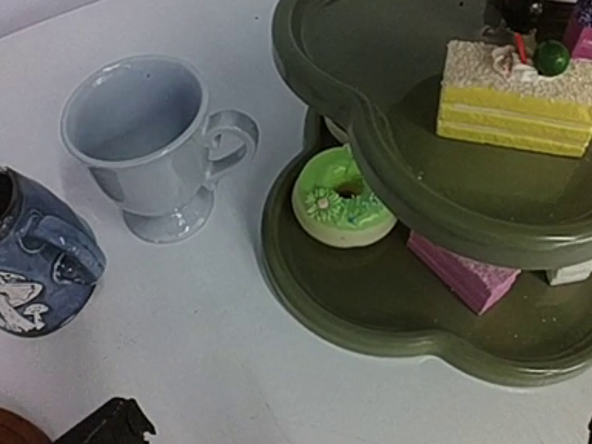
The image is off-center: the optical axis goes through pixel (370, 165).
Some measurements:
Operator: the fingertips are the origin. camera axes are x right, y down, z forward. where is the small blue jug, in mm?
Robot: -190, -11, 136
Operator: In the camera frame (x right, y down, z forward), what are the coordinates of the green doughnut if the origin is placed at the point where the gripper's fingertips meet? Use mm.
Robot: -20, -35, 216
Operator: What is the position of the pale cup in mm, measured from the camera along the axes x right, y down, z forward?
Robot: -145, -19, 320
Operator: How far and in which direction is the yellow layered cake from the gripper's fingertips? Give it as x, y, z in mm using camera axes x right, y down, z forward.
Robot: 58, -79, 101
